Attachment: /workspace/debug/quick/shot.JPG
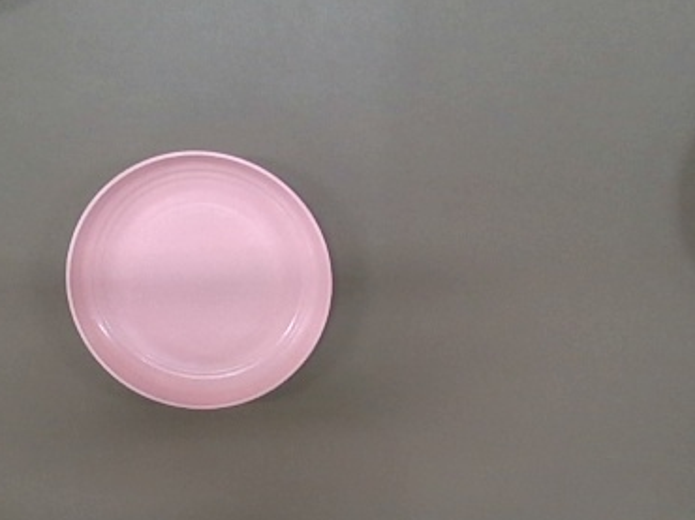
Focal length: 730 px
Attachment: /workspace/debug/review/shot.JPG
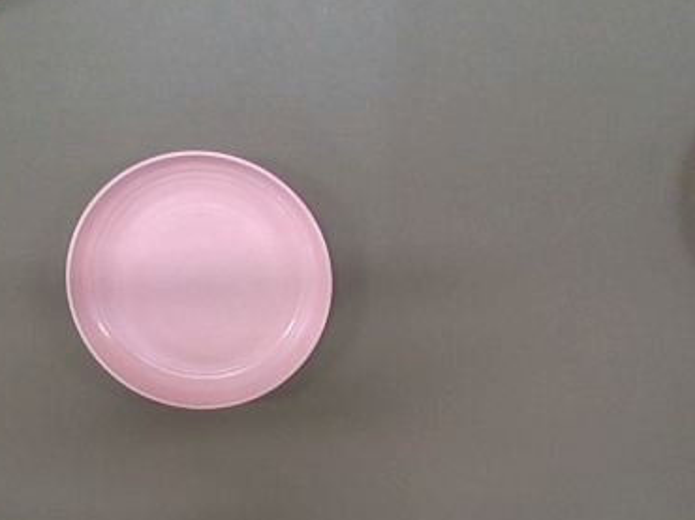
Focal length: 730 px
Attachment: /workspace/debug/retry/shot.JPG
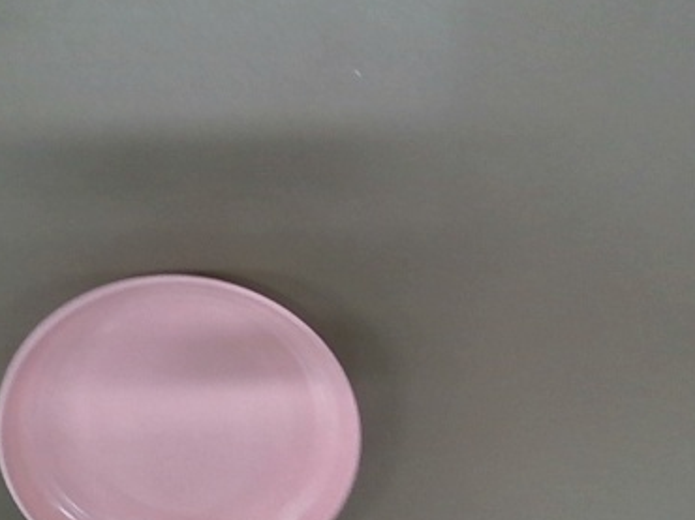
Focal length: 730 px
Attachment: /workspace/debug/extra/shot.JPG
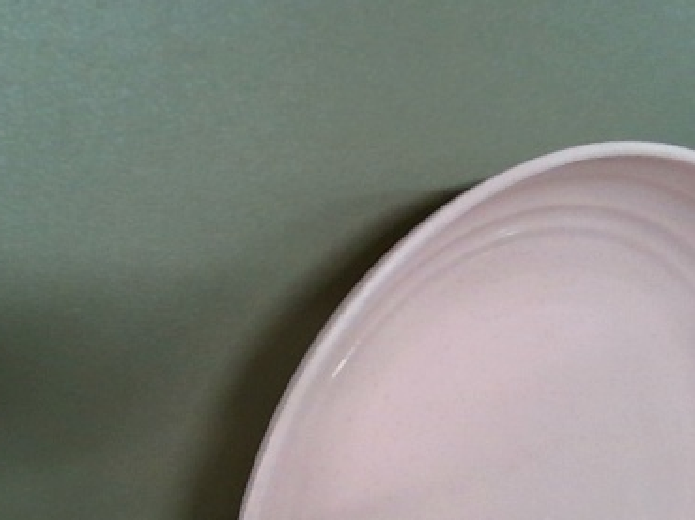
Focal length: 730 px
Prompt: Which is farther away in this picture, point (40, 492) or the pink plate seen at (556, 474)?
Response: pink plate seen at (556, 474)

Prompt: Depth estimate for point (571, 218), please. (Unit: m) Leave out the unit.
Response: 0.178

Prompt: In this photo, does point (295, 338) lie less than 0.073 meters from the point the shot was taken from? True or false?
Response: false

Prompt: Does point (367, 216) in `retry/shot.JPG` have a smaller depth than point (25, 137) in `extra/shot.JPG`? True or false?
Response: false

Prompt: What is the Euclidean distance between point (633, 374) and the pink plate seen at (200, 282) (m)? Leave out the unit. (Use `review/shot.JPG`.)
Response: 0.366

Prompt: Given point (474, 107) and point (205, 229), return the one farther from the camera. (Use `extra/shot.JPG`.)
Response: point (474, 107)

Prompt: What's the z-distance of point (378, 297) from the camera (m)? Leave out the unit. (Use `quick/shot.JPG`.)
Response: 0.582

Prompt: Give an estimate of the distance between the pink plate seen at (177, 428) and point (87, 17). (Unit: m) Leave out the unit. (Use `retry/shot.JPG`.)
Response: 0.222

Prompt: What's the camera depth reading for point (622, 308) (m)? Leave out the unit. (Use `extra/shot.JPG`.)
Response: 0.193

